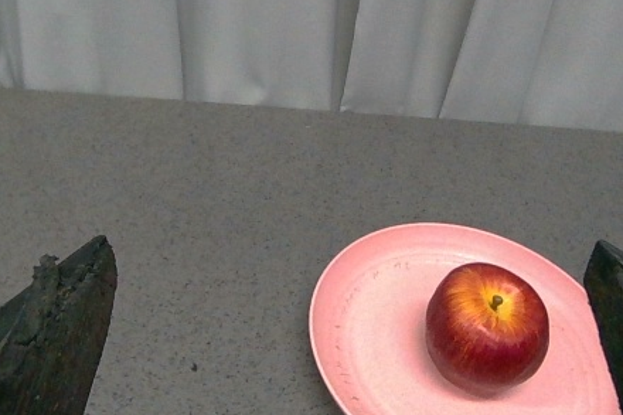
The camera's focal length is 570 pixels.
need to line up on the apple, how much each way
11.4 cm right, then 20.4 cm down
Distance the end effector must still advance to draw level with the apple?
approximately 18.0 cm
